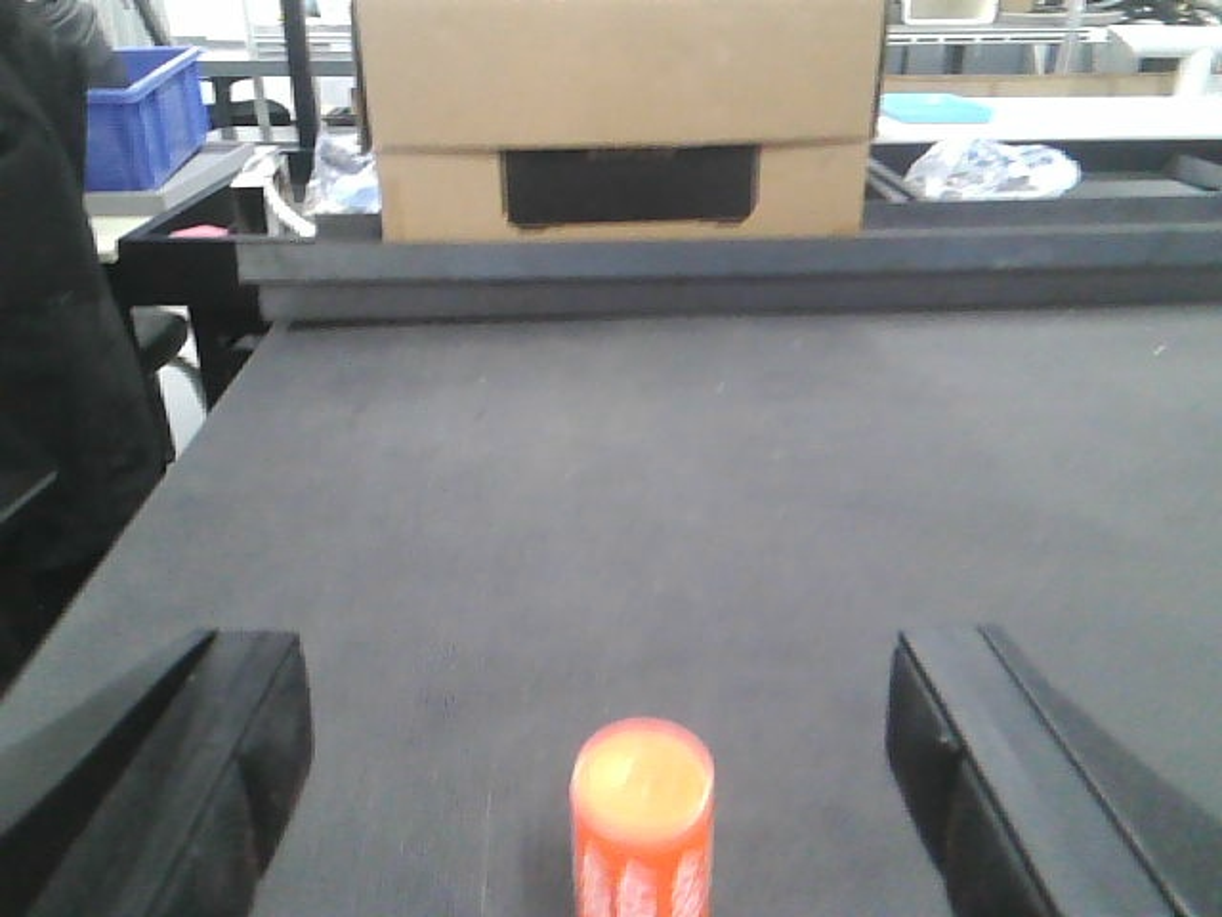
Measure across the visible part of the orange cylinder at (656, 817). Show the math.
Actual size ≈ 4.4 cm
Edge pixels: (571, 817), (713, 817)
Size in pixels = 713 − 571 = 142 px
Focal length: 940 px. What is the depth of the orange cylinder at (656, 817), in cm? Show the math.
Depth = focal length × actual size ÷ size in pixels = 940 × 4.4 ÷ 142 = 29.1 cm
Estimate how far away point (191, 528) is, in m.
0.585
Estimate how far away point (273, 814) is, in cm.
10.4
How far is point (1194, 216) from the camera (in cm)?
111.4
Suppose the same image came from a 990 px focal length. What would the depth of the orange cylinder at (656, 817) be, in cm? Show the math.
Depth = focal length × actual size ÷ size in pixels = 990 × 4.4 ÷ 142 = 30.7 cm
